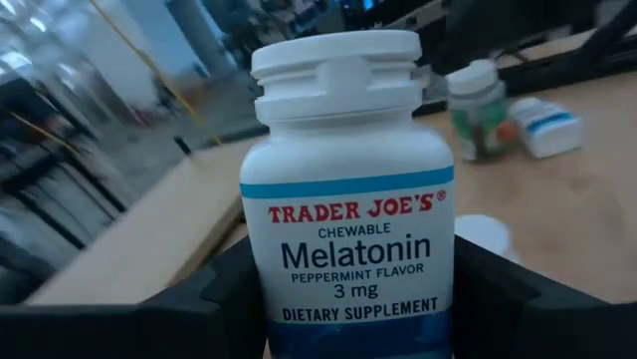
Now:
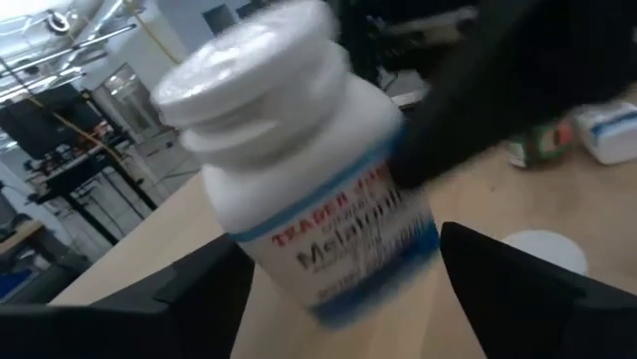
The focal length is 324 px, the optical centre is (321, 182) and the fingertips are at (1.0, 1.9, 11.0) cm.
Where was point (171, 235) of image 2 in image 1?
[154, 232]
